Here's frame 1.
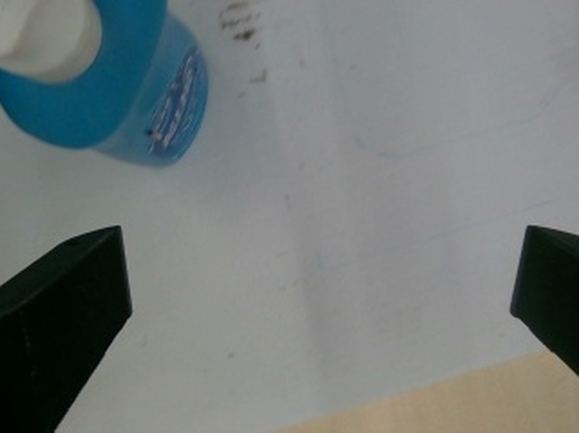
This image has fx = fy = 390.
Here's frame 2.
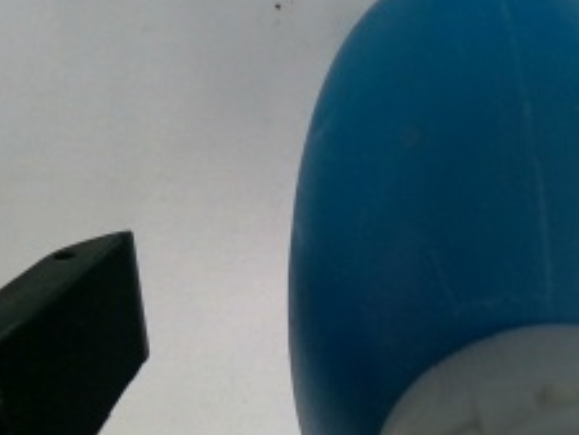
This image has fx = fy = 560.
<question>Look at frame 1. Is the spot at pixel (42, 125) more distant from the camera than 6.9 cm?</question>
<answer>Yes.</answer>
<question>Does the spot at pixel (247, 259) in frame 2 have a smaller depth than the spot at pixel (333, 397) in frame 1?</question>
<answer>Yes.</answer>
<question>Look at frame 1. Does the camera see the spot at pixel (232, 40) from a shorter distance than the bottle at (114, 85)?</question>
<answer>No.</answer>
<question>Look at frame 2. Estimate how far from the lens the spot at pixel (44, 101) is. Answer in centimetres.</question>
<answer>23.0</answer>
